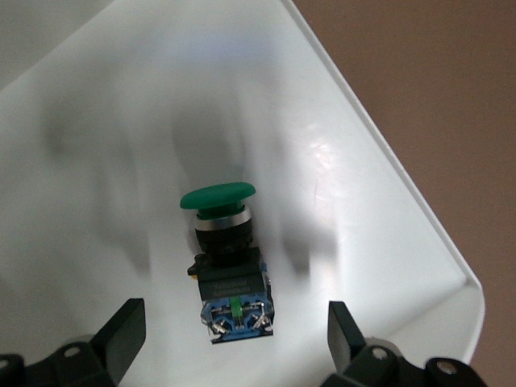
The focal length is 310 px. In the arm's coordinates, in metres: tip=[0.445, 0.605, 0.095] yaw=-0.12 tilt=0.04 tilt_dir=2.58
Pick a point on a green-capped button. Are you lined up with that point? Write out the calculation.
Green-capped button: at (219, 201)
Where the gripper would land: (239, 308)
Offset right in the picture ≈ -0.010 m
Offset up in the picture ≈ 0.056 m
Picture right, in the arm's axes = (cos(yaw), sin(yaw)) = (cos(-0.12), sin(-0.12)) = (0.993, -0.120)
Picture up, in the arm's axes = (-sin(yaw), cos(yaw)) = (0.120, 0.993)
Move = offset right · picture right + offset up · picture up = -0.010 · (0.993, -0.120) + 0.056 · (0.120, 0.993) = (-0.003, 0.057) m
Target = tip + move = (0.445, 0.605) + (-0.003, 0.057) = (0.442, 0.662) m
Length of the move = √((-0.003)² + 0.057²) = 0.057 m
Lined up (within 0.02 m)? 0.057 ≥ 0.02, so no
